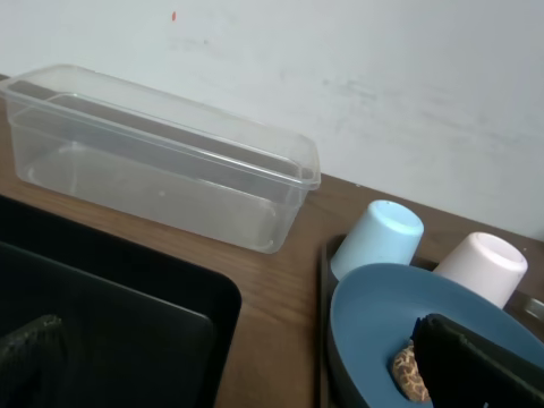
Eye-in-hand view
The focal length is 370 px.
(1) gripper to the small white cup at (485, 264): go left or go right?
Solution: My answer: right.
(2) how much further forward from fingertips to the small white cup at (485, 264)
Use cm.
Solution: I'd say 21.2 centimeters.
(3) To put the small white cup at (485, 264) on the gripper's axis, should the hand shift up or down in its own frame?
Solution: The gripper should go down.
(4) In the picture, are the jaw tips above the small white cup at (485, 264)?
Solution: No.
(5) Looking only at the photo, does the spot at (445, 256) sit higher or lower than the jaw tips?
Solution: The spot at (445, 256) is higher in the photo.
